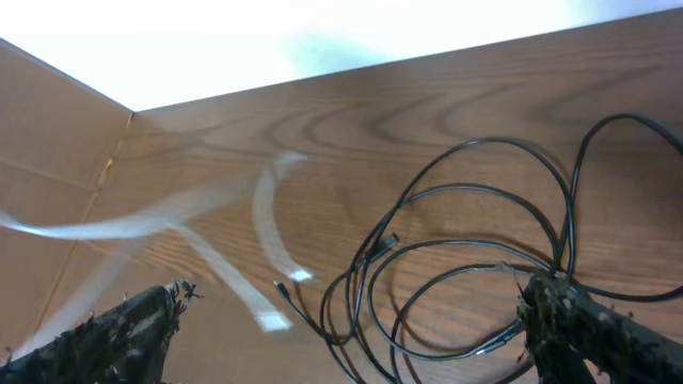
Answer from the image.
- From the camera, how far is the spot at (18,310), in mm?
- About 724 millimetres.
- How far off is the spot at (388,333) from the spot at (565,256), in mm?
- approx 182 millimetres
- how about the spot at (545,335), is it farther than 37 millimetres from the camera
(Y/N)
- Y
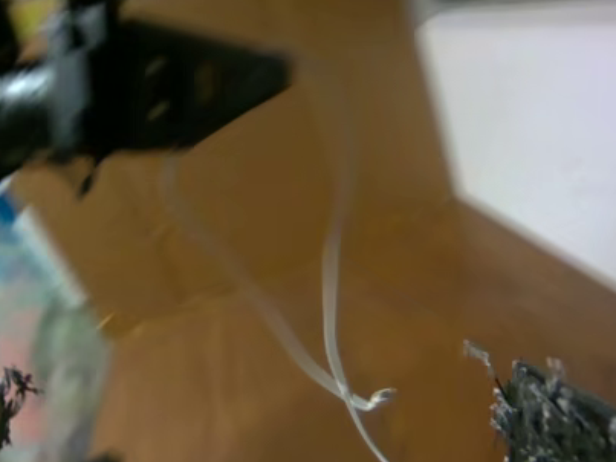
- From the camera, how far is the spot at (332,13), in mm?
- About 889 millimetres.
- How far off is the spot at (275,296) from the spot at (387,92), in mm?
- approx 439 millimetres
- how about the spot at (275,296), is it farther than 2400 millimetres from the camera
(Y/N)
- N
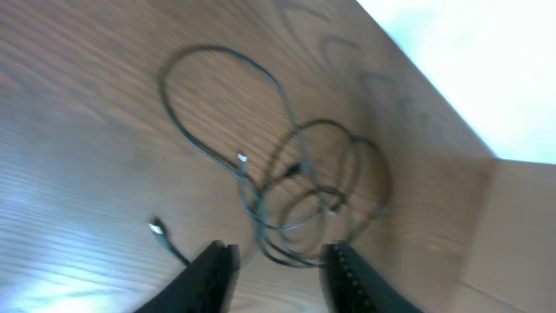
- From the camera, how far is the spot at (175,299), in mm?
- About 59 millimetres.
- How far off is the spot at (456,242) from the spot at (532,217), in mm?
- approx 213 millimetres
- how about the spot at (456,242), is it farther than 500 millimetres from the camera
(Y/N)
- Y
